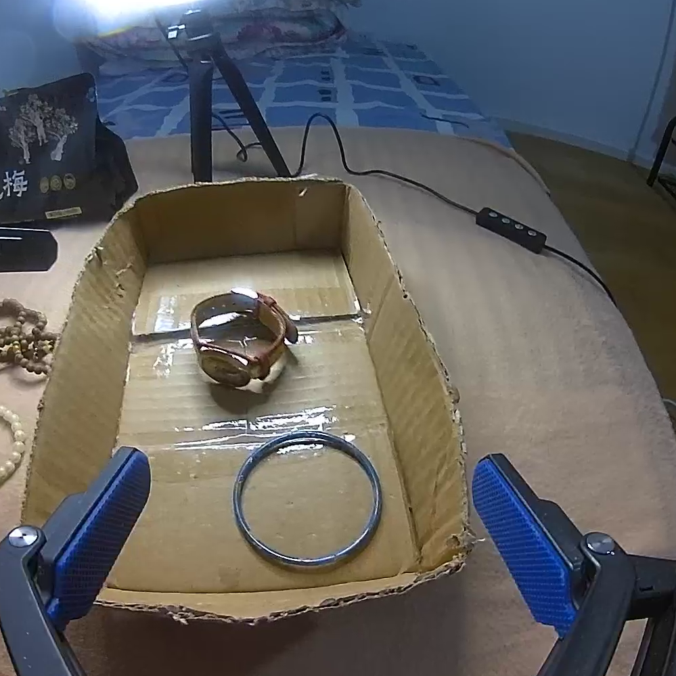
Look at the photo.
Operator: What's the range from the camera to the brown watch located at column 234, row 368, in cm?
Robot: approx. 22.5 cm
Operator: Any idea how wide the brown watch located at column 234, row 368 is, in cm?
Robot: approx. 5.7 cm
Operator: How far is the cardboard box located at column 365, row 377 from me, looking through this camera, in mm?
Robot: approx. 245 mm
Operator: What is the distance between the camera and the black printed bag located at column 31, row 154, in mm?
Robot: approx. 332 mm
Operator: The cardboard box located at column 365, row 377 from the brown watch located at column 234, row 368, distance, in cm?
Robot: approx. 7.7 cm
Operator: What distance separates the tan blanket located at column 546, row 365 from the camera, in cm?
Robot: approx. 25.3 cm
